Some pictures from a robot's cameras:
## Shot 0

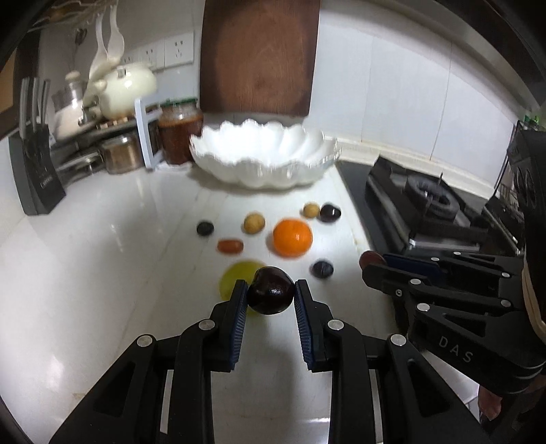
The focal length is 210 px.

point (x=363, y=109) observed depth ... 0.433 metres
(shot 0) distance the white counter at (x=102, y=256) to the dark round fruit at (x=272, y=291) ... 0.246 metres
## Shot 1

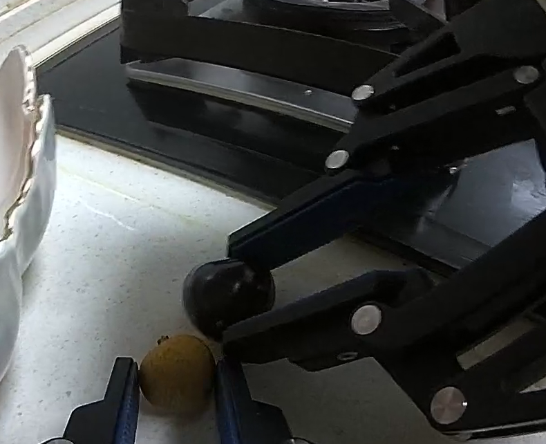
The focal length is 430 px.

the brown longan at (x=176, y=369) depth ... 0.110 metres
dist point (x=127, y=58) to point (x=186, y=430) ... 0.212 metres
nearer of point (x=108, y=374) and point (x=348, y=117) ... point (x=108, y=374)
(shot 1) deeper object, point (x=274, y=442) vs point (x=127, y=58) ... point (x=127, y=58)
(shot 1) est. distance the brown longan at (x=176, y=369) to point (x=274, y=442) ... 0.041 metres
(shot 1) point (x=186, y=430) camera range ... 0.115 metres
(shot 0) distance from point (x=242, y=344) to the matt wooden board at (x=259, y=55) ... 0.525 metres
